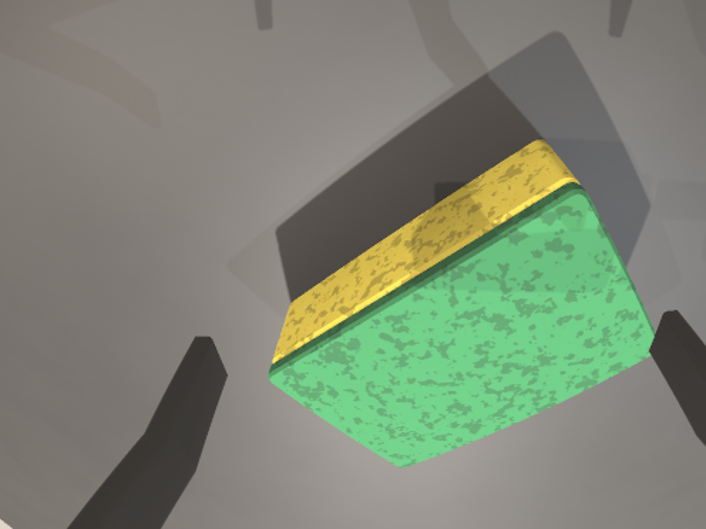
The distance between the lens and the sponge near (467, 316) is 12 cm.
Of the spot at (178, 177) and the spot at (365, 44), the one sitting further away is the spot at (178, 177).
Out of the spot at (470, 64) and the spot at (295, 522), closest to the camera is the spot at (470, 64).
